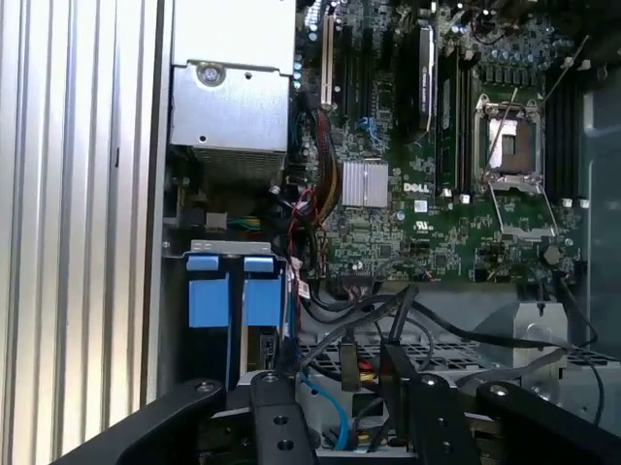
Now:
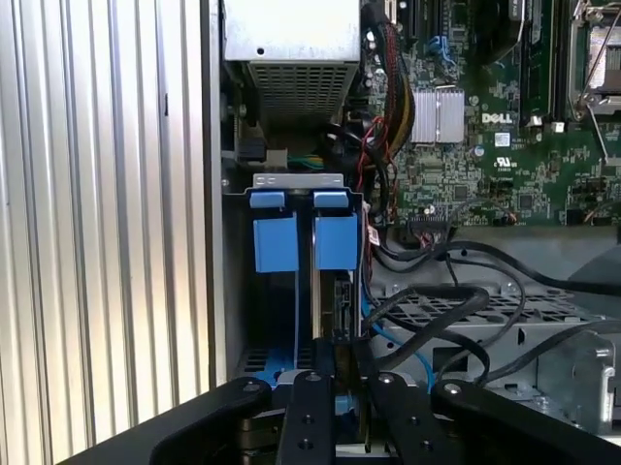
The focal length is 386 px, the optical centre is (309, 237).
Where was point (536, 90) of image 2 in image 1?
[446, 167]
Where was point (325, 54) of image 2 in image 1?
[258, 144]
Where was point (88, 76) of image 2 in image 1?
[41, 126]
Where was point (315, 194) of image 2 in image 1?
[246, 259]
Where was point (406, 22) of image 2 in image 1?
[340, 103]
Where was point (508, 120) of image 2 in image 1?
[426, 190]
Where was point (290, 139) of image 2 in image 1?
[233, 198]
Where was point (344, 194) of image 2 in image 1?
[271, 260]
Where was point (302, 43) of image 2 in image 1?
[240, 131]
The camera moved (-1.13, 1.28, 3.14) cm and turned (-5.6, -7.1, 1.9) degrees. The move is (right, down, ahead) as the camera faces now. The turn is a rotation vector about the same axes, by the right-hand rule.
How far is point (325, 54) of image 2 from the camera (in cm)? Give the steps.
In image 1: (258, 144)
Lens distortion: small
With the camera's turn undone = (258, 144) rotated by (5.6, 7.1, -1.9) degrees = (302, 105)
Shift in y = 105 - 54 = 51 px
Pixels from centre = 105 - 237 = -132 px
Depth = (focal length × move down - pixels from centre × move ahead) / shift = (386 × 1.28 - (-132) × 3.14) / 51 = (494.08 - (-414.48)) / 51 = 908.56 / 51 = 17.8 cm
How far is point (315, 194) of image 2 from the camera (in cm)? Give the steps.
In image 1: (246, 259)
Lens distortion: small
With the camera's turn undone = (246, 259) rotated by (5.6, 7.1, -1.9) degrees = (295, 222)
Shift in y = 222 - 194 = 28 px
Pixels from centre = 222 - 237 = -15 px
Depth = (focal length × move down - pixels from centre × move ahead) / shift = (386 × 1.28 - (-15) × 3.14) / 28 = (494.08 - (-47.1)) / 28 = 541.18 / 28 = 19.3 cm
